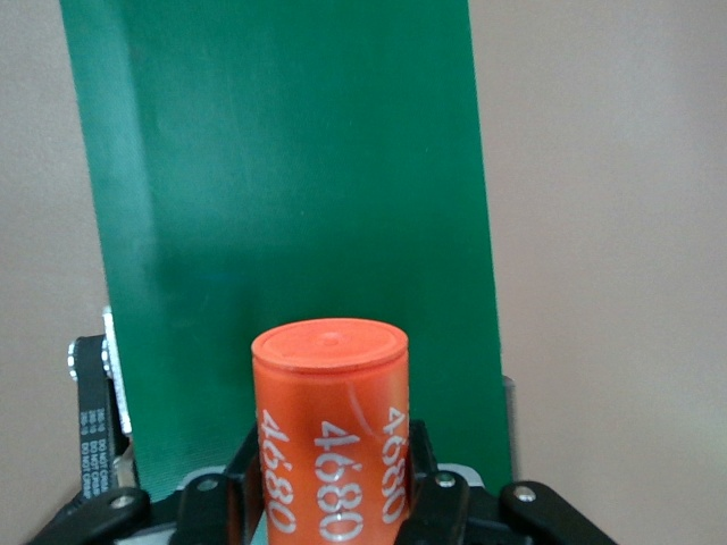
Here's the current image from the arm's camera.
**Question:** Is it the surface at (339,350) or the surface at (366,164) that's closer to the camera?
**Answer:** surface at (339,350)

